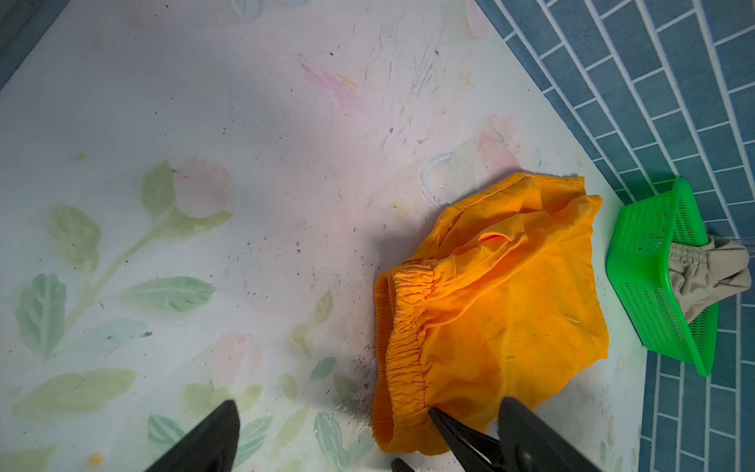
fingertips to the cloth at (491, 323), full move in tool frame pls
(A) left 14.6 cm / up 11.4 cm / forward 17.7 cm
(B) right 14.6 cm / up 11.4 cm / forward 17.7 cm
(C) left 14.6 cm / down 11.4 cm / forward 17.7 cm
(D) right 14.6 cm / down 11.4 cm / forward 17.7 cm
D
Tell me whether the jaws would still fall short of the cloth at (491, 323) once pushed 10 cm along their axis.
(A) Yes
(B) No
A
